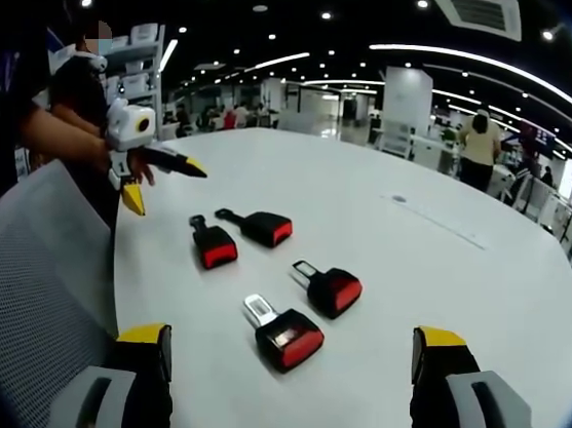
I need to know which of the surface at 265,98 and the surface at 225,248 is farther from the camera. Return JSON. -> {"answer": "surface at 265,98"}
I need to know which of the surface at 245,139 and the surface at 326,343 is farther from the camera. Return JSON. -> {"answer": "surface at 245,139"}
I need to know which of the surface at 425,106 and the surface at 316,156 is farther from the camera. Return JSON. -> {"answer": "surface at 425,106"}
